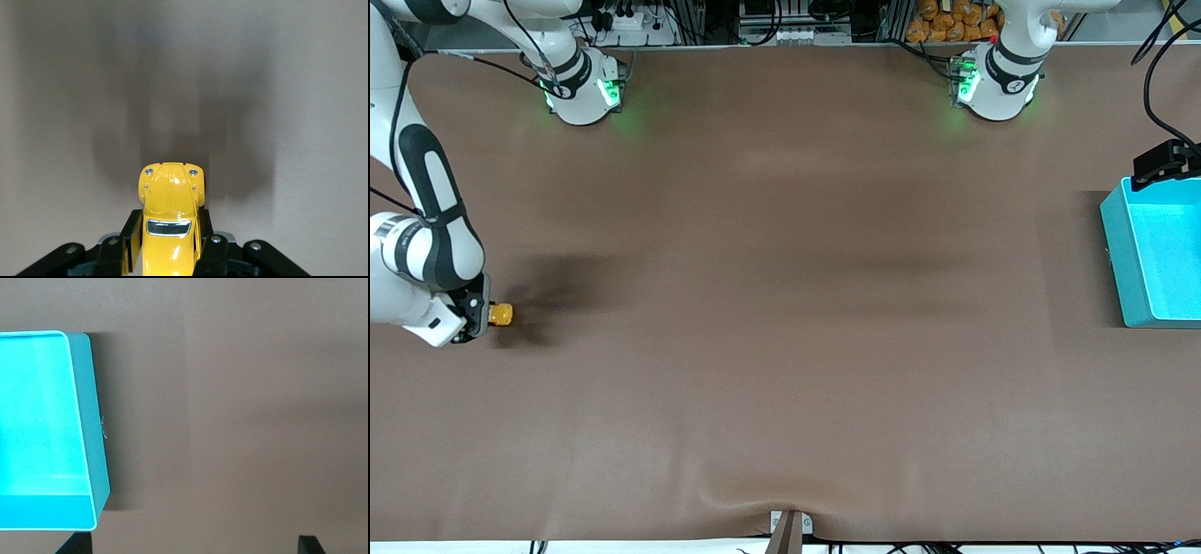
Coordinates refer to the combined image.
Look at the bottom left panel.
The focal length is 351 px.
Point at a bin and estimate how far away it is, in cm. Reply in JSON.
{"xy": [95, 429], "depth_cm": 59.8}
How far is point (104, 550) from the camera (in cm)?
70.7
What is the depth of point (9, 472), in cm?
66.5
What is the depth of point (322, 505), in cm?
66.0
